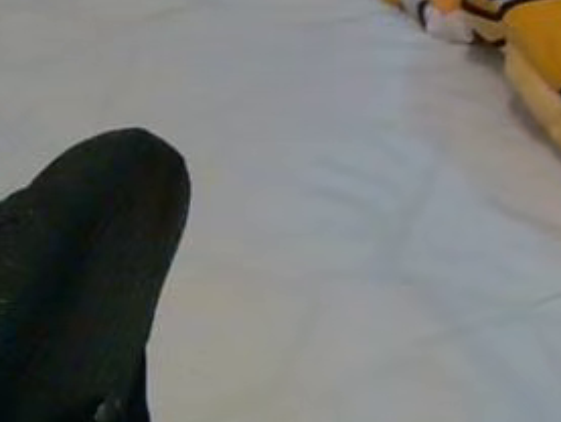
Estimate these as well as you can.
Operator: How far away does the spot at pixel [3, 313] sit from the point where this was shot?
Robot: 68 mm
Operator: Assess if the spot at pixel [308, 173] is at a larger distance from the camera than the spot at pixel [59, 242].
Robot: yes
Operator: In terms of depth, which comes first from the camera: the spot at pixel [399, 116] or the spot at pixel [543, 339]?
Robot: the spot at pixel [543, 339]
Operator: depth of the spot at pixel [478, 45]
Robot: 460 mm
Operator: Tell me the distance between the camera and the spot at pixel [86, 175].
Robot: 88 mm
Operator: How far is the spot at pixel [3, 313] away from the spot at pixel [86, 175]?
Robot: 23 mm
